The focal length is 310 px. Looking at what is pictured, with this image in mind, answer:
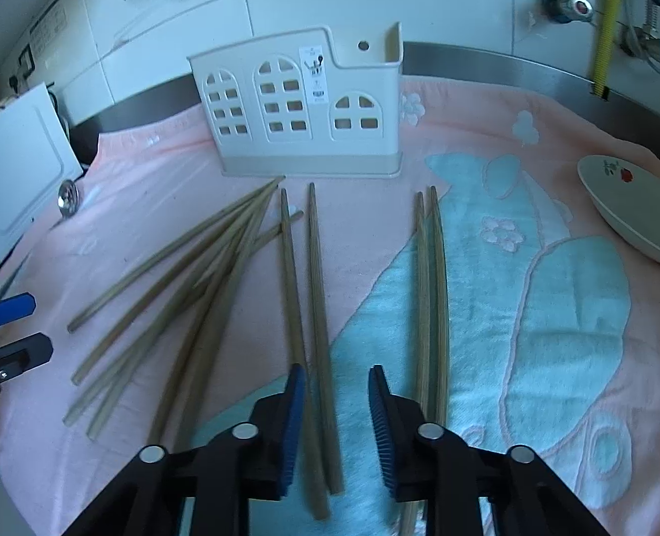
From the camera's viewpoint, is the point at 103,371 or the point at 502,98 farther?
the point at 502,98

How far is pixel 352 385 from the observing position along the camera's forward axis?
0.460 feet

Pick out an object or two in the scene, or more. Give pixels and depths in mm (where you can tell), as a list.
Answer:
- holder [305,111]: 240 mm
- yellow hose [606,21]
- white floral dish [646,217]

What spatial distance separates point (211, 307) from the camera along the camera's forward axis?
0.605 feet

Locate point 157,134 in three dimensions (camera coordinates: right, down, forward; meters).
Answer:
(-0.290, -0.233, 0.430)

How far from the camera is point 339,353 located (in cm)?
15.4

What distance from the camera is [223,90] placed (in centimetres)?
24.1

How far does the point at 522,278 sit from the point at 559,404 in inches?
3.41

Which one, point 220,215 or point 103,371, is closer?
point 103,371

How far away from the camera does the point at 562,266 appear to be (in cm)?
17.5

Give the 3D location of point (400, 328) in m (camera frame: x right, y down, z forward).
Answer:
(0.038, 0.032, 0.160)

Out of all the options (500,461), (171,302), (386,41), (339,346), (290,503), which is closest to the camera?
(500,461)

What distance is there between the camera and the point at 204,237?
240 millimetres

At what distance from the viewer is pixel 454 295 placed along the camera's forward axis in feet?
0.559

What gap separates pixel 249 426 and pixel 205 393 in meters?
0.086

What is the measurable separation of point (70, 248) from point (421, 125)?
453mm

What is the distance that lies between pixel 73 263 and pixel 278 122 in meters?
0.265

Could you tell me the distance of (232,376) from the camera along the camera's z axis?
151 mm
